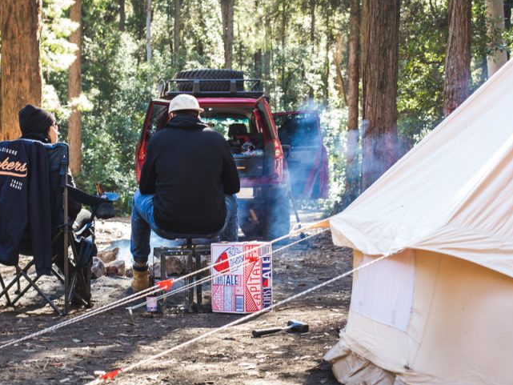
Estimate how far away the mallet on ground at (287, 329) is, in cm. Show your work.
Endpoints: (251, 331), (309, 326)
True size ≈ 37.6 cm
Apparent size = √((309 − 251)² + (331 − 326)²) = 58 px
Focal length ≈ 900 px
Depth = focal length × true size / apparent size = 900 × 37.6 / 58 = 583.4 cm
